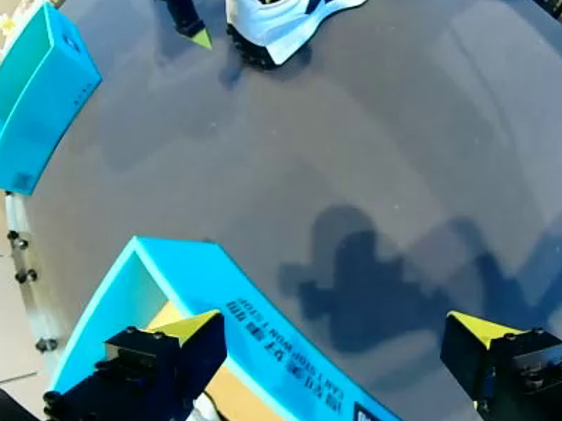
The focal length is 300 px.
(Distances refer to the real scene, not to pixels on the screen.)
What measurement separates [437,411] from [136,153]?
52.9 cm

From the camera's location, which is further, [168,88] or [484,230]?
[168,88]

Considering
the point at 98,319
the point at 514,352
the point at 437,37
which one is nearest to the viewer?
the point at 514,352

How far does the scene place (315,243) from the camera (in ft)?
1.06

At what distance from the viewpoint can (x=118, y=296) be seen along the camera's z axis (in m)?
0.24

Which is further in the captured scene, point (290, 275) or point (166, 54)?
point (166, 54)

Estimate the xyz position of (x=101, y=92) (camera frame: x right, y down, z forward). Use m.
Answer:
(-0.346, -0.211, 0.458)

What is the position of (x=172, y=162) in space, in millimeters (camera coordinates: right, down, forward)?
(-149, -63, 387)

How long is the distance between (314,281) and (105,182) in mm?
353

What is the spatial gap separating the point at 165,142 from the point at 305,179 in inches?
8.29

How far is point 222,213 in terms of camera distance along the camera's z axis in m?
0.36

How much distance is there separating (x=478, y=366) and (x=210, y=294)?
21.3cm

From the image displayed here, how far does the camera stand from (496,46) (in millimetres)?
295

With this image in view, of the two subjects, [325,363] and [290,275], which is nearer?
[325,363]

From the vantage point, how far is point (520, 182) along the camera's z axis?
271 millimetres

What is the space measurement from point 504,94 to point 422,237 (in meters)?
0.23

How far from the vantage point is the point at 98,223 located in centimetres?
41.3

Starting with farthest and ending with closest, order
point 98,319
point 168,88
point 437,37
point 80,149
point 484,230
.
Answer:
point 80,149 > point 168,88 > point 437,37 > point 484,230 > point 98,319

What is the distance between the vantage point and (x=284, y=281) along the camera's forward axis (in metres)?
0.33

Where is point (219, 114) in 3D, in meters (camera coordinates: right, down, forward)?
(-0.085, -0.125, 0.378)

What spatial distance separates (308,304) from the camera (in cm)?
31.7

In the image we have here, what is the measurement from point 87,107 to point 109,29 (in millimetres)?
202

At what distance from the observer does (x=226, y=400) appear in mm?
323
